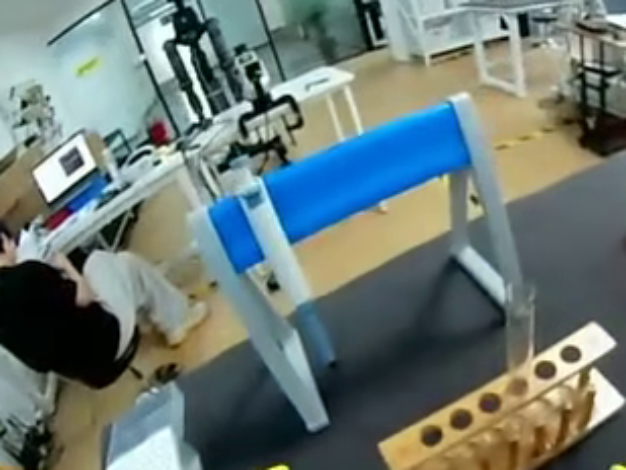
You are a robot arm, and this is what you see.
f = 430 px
Depth to the spot at x=187, y=430, please. I'd say 558 millimeters.
Depth to the spot at x=624, y=365, please. I'd say 367 millimeters.
Depth to the spot at x=539, y=288, please. I'd say 505 millimeters.
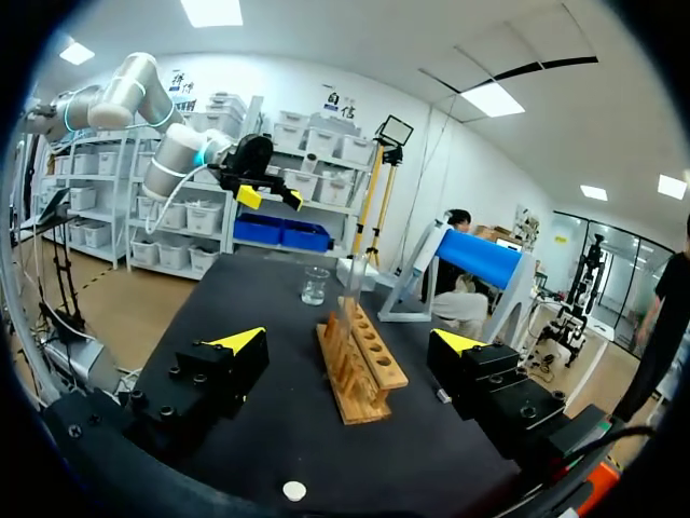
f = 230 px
Depth to the spot at x=444, y=70, please. I'd say 1623 millimeters.
Depth to the spot at x=464, y=79, please. I'd say 1644 millimeters.
Depth to the spot at x=371, y=153, please. I'd say 1940 millimeters.
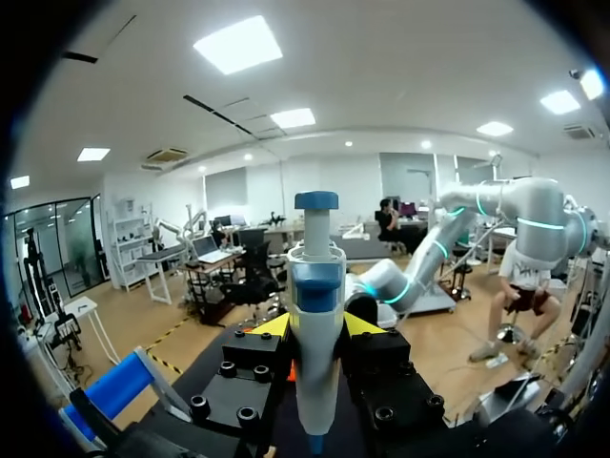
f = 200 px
Depth to the spot at x=219, y=78, please. I'd say 1366 millimeters.
Depth to the spot at x=411, y=211, please. I'd say 4903 millimeters.
Depth to the spot at x=401, y=260, please. I'd say 3953 millimeters.
